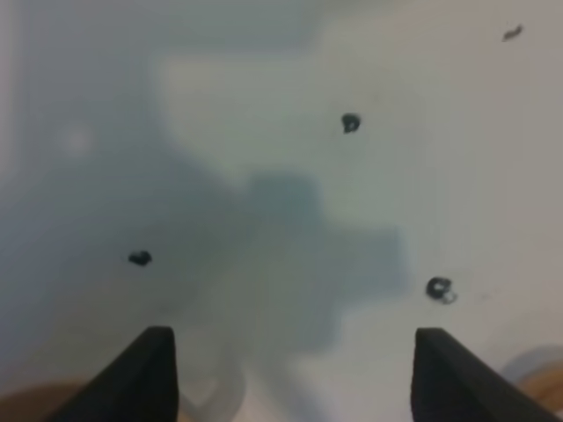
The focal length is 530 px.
* **camera range to point (301, 28):** 8 inches
* **camera range to point (346, 150):** 8 inches
* **camera range to point (464, 278):** 8 inches
* **camera range to point (455, 300):** 7 inches
* **camera range to point (318, 170):** 8 inches
* **camera range to point (237, 321):** 7 inches
* **3D dist point (455, 300) to point (237, 321):** 3 inches
